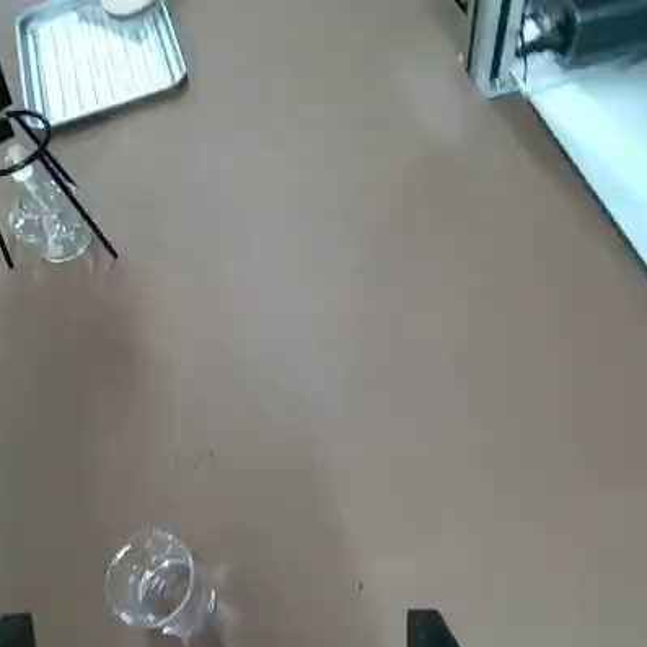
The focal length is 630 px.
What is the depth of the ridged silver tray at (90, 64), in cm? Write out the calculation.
Physical size: about 20.1 cm
Opposite edges: (21, 74), (173, 29)
Size in the image = sqrt((173 - 21)^2 + (74 - 29)^2) = 159 px
Depth = focal length * physical size / size in the image = 630 * 20.1 / 159 = 79.6 cm
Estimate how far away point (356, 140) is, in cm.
64.9
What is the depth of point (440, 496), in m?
0.465
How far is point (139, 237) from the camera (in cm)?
63.9
